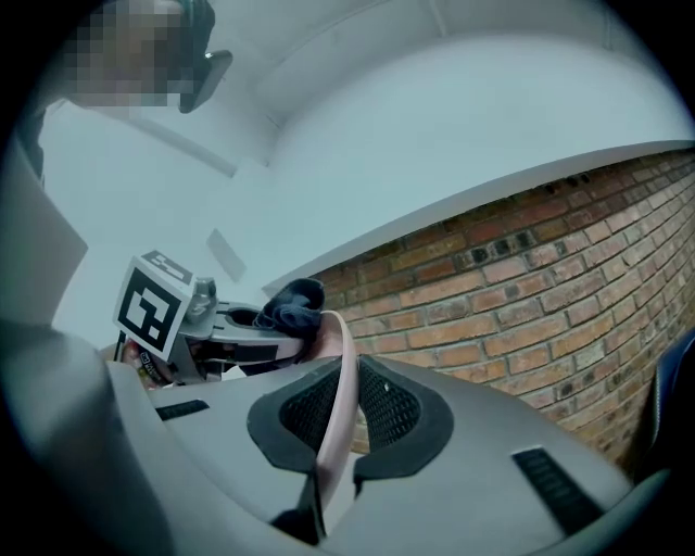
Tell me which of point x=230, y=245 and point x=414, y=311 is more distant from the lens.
point x=230, y=245
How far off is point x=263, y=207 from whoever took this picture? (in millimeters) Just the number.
767
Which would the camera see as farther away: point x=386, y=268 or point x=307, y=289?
point x=386, y=268
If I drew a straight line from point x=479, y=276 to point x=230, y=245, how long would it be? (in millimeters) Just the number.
869
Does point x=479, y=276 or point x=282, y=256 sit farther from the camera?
point x=282, y=256
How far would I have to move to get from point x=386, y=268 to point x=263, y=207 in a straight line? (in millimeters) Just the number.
717
